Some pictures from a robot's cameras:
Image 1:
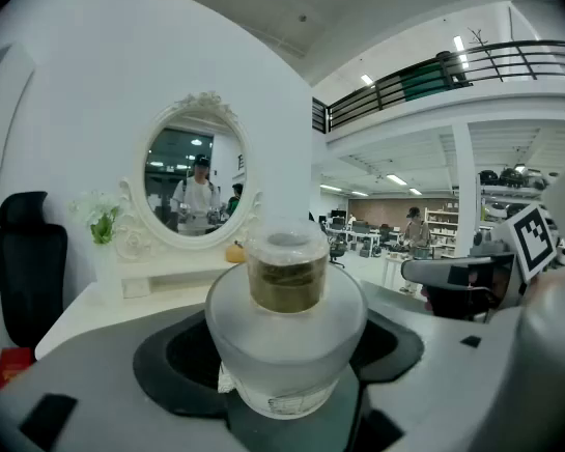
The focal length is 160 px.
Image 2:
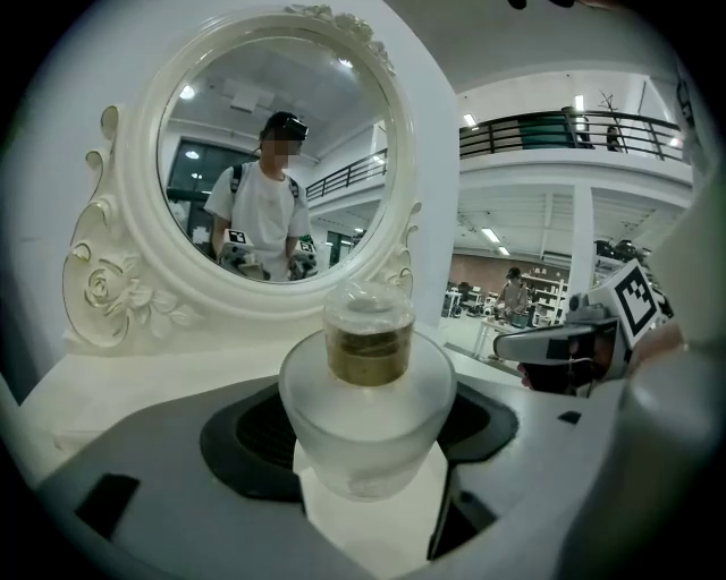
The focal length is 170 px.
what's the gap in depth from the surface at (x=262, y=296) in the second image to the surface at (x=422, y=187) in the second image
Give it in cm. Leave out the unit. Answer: 23.4
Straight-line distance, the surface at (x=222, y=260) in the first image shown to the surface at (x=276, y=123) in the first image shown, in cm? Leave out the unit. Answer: 79.0
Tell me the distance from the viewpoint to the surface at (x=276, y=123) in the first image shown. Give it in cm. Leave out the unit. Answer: 80.5
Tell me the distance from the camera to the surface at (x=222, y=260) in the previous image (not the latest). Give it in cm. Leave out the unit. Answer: 64.3
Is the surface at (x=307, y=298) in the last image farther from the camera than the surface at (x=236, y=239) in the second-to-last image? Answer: no
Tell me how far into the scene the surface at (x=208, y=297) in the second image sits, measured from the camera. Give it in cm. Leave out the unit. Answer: 17.1
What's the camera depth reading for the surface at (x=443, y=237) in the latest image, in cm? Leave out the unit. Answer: 61.6
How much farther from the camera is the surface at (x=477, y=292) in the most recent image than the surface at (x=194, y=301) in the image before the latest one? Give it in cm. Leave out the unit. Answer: 471.6
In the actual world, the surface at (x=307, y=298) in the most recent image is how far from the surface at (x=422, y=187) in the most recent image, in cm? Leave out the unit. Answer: 45.5
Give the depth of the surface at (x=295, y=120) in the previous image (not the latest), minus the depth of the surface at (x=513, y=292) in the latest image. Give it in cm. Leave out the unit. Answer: -128.3
